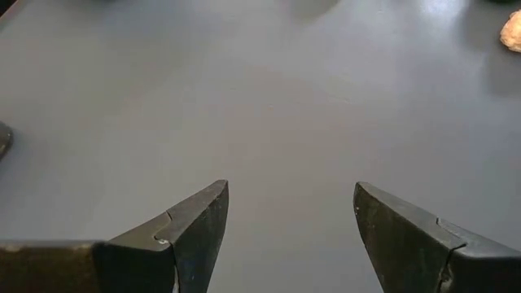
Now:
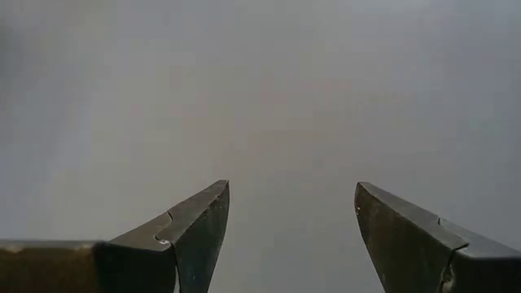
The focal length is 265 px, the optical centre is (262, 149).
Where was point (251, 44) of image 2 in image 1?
[251, 157]
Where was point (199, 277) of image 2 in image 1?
on the gripper
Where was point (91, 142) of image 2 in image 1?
hidden
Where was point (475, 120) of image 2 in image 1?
[454, 222]
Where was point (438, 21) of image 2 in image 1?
[409, 134]
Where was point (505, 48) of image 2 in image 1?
[467, 156]
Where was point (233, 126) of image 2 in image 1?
[235, 235]
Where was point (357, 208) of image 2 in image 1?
on the gripper
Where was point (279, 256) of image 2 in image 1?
out of view
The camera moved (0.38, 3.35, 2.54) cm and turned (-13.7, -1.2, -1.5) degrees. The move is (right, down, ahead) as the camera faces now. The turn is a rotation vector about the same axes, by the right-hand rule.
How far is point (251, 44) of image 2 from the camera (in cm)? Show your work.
In image 1: (251, 157)
Lens distortion: small
With the camera's turn undone = (251, 157) rotated by (13.7, 1.2, 1.5) degrees = (257, 93)
Parallax in y = 93 - 44 = 49 px
Pixels from centre = 93 - 149 = -56 px
Depth = (focal length * move down - pixels from centre * move ahead) / parallax = (265 * 3.35 - (-56) * 2.54) / 49 = (887.75 - (-142.24)) / 49 = 1029.99 / 49 = 21.0 cm
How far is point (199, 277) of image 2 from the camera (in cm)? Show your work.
In image 1: it moves with the camera, so can't triangulate
Depth: about 7.7 cm
